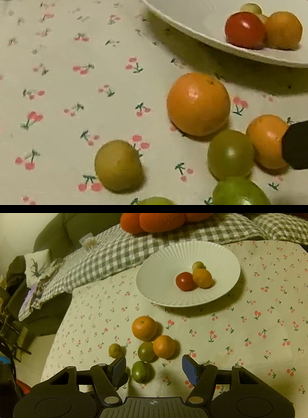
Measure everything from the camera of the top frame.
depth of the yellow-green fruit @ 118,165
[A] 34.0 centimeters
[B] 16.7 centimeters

B

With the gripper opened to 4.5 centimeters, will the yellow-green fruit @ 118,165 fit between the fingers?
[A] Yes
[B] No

A

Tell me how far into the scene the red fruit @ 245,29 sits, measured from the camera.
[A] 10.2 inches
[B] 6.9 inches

A

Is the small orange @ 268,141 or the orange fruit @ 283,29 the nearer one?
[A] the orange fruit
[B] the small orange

B

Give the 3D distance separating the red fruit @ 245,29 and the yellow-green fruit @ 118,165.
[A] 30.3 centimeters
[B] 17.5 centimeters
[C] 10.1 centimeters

B

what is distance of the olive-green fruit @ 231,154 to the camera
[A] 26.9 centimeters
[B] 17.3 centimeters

B

